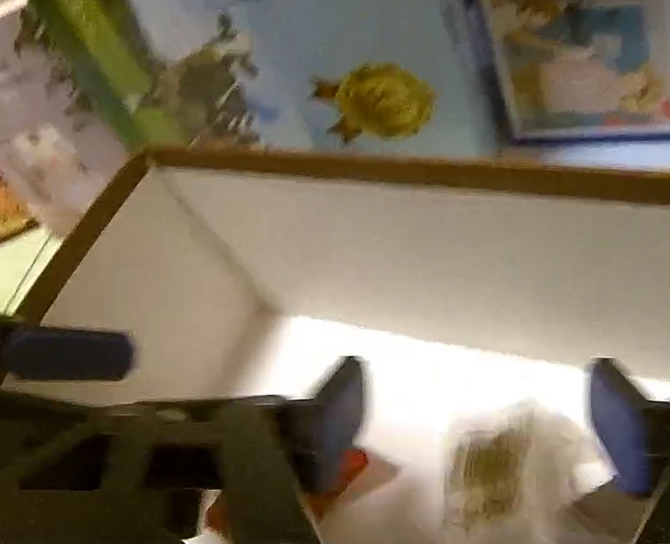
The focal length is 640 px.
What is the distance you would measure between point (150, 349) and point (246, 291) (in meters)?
0.066

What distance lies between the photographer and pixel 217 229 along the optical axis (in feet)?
0.963

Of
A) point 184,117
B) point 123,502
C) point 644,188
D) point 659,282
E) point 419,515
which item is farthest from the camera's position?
point 184,117

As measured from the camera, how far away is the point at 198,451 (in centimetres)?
8.9

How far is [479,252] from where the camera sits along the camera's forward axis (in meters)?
0.213

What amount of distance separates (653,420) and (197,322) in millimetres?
250

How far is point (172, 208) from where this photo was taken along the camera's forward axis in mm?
288

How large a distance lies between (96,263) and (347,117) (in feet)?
0.452

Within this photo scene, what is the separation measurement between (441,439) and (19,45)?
29.8 centimetres

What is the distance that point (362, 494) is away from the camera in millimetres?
259

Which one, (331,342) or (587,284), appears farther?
(331,342)

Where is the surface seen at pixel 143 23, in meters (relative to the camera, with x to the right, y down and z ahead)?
(-0.097, -0.115, 0.291)

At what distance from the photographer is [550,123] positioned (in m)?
0.326

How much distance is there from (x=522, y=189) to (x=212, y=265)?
0.176m

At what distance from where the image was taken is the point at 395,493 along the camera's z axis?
0.833 feet

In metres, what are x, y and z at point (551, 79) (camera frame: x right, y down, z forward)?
(0.107, -0.097, 0.305)

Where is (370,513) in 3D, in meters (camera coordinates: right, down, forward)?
(0.011, 0.097, 0.252)

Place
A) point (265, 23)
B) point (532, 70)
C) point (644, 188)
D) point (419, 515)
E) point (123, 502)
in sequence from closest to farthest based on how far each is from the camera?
1. point (123, 502)
2. point (644, 188)
3. point (419, 515)
4. point (265, 23)
5. point (532, 70)

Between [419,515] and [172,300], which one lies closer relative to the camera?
[419,515]

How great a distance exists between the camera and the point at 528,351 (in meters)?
0.256

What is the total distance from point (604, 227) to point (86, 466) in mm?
149

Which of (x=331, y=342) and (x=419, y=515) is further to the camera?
(x=331, y=342)

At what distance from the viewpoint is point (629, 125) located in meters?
0.309
